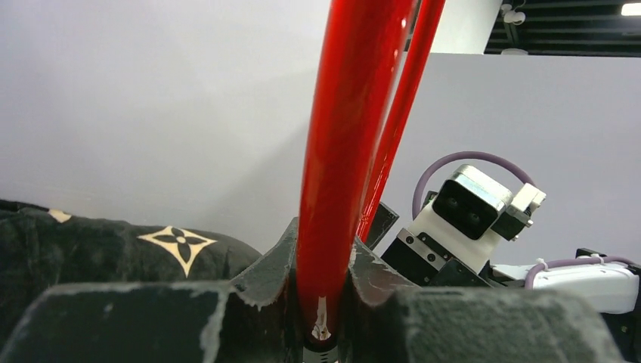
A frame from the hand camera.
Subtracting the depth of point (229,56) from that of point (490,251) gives -51.1 cm.
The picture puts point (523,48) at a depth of 246.0 cm.
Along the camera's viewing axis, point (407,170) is 100.3 cm out.
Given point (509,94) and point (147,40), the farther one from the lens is point (509,94).
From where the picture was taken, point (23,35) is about 49.9 cm away.
